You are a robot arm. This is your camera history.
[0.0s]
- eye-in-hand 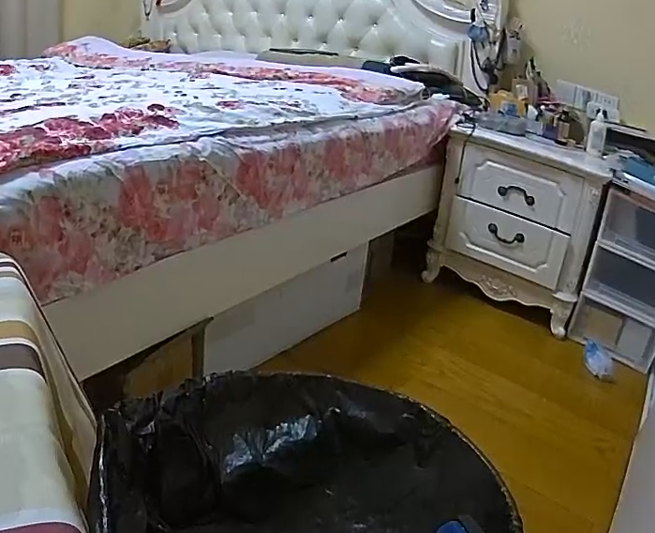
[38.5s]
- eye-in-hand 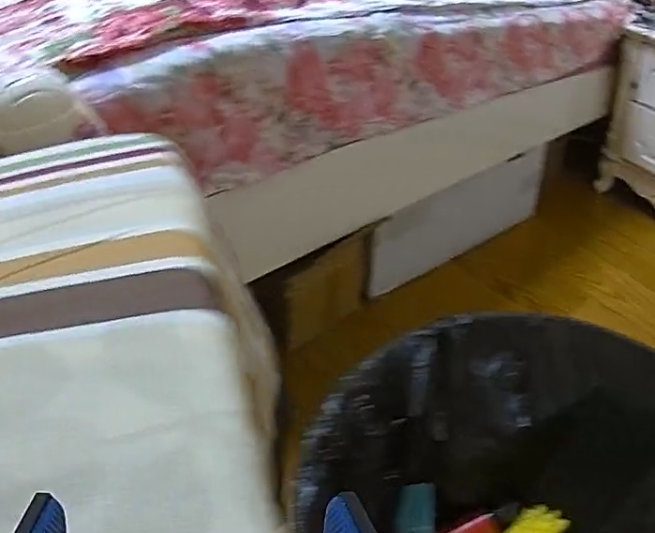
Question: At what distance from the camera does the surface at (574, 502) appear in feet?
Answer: 1 ft

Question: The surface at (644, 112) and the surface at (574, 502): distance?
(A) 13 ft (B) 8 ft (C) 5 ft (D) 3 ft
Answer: (C) 5 ft

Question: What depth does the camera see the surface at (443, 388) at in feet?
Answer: 1 ft

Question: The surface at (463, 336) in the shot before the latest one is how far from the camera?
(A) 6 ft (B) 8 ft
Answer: (A) 6 ft

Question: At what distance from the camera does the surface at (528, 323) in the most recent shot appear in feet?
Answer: 1 ft

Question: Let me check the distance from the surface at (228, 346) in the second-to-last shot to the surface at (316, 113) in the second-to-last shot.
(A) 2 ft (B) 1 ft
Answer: (A) 2 ft

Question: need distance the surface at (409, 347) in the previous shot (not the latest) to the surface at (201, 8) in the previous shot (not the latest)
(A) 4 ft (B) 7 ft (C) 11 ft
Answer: (B) 7 ft

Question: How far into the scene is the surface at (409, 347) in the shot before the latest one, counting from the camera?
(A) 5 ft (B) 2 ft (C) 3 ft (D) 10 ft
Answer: (A) 5 ft

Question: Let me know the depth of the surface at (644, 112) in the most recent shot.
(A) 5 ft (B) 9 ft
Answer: (A) 5 ft

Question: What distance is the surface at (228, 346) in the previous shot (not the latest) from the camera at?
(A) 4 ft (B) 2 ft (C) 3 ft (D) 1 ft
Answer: (A) 4 ft

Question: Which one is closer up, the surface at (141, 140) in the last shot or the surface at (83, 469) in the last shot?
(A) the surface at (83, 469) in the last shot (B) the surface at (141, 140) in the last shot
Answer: (A) the surface at (83, 469) in the last shot

